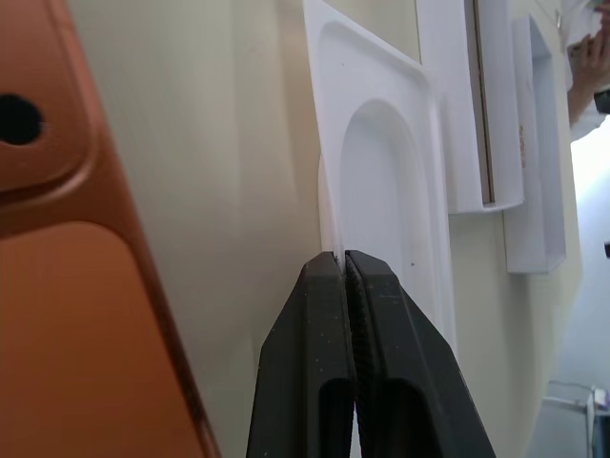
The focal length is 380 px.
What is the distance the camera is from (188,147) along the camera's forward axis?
8.4cm

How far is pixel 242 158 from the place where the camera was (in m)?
0.094

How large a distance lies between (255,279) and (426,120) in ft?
0.358

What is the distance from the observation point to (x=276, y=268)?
0.100 m

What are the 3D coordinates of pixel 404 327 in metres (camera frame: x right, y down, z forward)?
(0.017, 0.017, 0.066)

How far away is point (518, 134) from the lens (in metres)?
0.240

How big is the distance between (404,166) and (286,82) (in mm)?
65

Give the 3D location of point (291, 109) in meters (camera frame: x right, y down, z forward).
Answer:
(-0.004, -0.034, 0.108)

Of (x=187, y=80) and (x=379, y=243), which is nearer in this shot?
(x=187, y=80)

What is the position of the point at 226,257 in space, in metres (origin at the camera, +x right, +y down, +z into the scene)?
(-0.019, 0.007, 0.088)

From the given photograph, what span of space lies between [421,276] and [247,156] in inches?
3.71

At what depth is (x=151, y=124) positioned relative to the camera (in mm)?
77

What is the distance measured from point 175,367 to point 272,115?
2.65 inches

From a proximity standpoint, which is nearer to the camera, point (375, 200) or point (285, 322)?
point (285, 322)

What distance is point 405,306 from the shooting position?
2.76 inches

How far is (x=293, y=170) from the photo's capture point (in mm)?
107

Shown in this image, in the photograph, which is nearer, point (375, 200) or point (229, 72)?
point (229, 72)

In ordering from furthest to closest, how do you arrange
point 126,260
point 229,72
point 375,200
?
1. point 375,200
2. point 229,72
3. point 126,260

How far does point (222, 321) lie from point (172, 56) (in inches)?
2.36

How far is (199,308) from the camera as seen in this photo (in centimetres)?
8.1

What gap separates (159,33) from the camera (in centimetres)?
8.0

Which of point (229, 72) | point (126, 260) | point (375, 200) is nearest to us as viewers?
point (126, 260)
